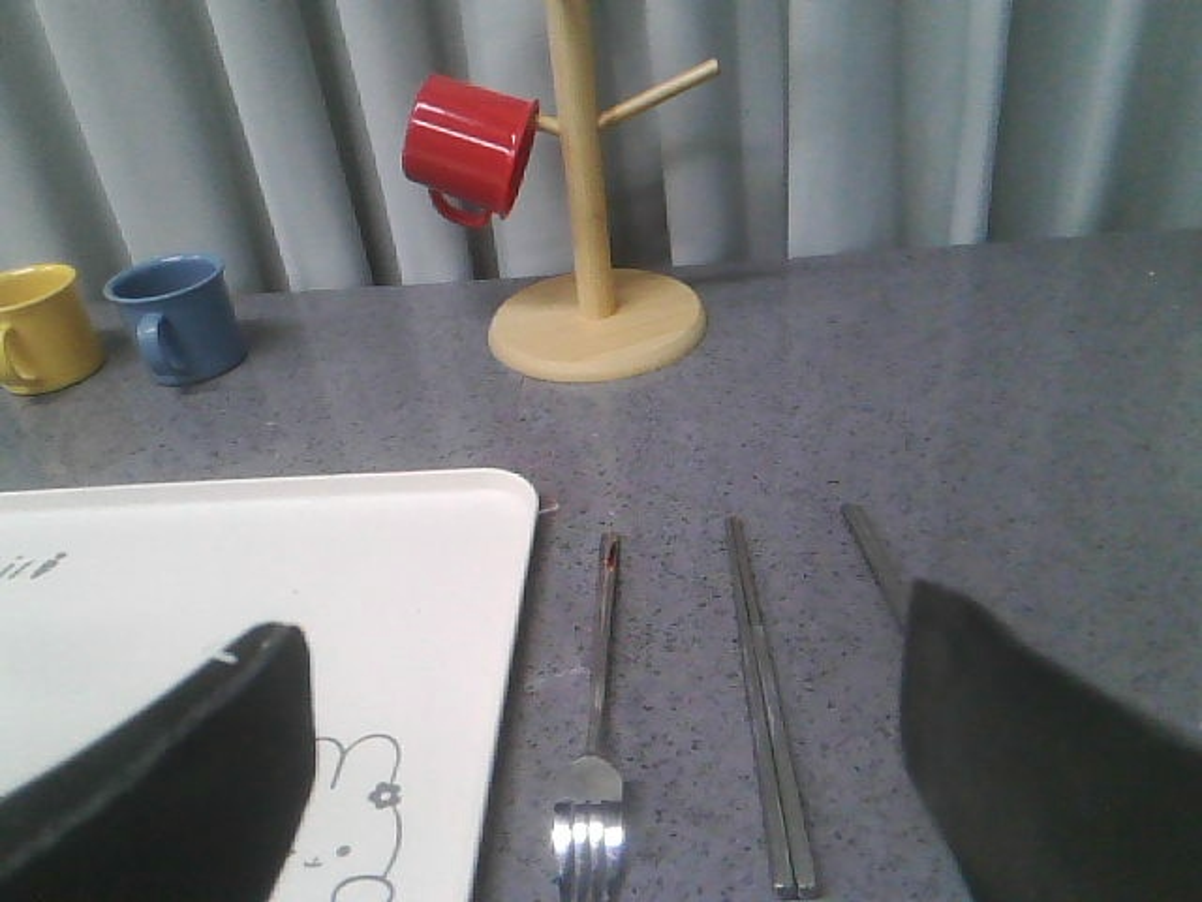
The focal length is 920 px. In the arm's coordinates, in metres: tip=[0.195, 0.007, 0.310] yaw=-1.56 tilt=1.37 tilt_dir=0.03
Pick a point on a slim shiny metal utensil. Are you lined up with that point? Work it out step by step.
Slim shiny metal utensil: at (791, 859)
Spot straight below the gripper: below the picture
Gap right in the picture ≈ 0.032 m
Gap up in the picture ≈ 0.103 m
Picture right, in the arm's axes = (cos(yaw), sin(yaw)) = (cos(-1.56), sin(-1.56)) = (0.011, -1.000)
Picture up, in the arm's axes = (-sin(yaw), cos(yaw)) = (1.000, 0.011)
Move = gap right × picture right + gap up × picture up = 0.032 × (0.011, -1.000) + 0.103 × (1.000, 0.011) = (0.103, -0.031) m
Target = tip + move = (0.195, 0.007) + (0.103, -0.031) = (0.298, -0.024) m
Length of the move = √(0.103² + (-0.031)²) = 0.108 m
Lined up (within 0.02 m)? 0.108 ≥ 0.02, so no
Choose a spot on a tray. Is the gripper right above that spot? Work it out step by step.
Tray: at (399, 568)
Spot straight below the gripper: below the picture
Gap right in the picture ≈ -0.127 m
Gap up in the picture ≈ 0.260 m
Picture right, in the arm's axes = (cos(yaw), sin(yaw)) = (cos(-1.56), sin(-1.56)) = (0.011, -1.000)
Picture up, in the arm's axes = (-sin(yaw), cos(yaw)) = (1.000, 0.011)
Move = gap right × picture right + gap up × picture up = -0.127 × (0.011, -1.000) + 0.260 × (1.000, 0.011) = (0.259, 0.130) m
Target = tip + move = (0.195, 0.007) + (0.259, 0.130) = (0.454, 0.137) m
Length of the move = √(0.259² + 0.130²) = 0.290 m
Lined up (within 0.02 m)? 0.290 ≥ 0.02, so no
